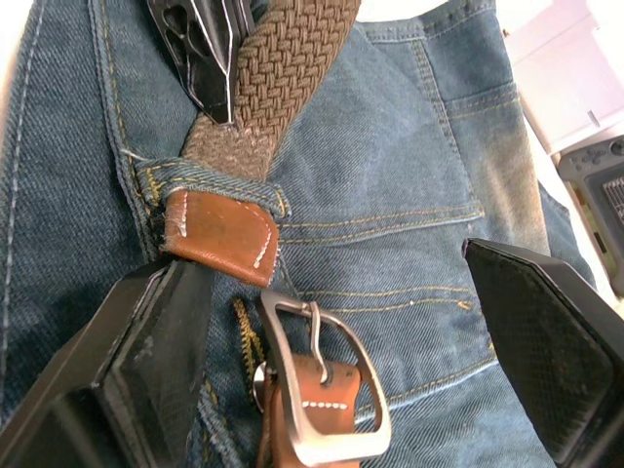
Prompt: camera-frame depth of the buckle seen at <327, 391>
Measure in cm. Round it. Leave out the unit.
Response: 9

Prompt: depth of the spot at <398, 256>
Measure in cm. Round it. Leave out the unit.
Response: 15

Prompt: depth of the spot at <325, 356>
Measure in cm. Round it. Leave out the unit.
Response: 11

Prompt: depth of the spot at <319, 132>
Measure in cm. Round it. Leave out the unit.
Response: 15

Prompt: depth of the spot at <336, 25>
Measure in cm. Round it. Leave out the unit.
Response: 13

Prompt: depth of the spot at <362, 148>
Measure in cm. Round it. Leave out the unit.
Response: 17

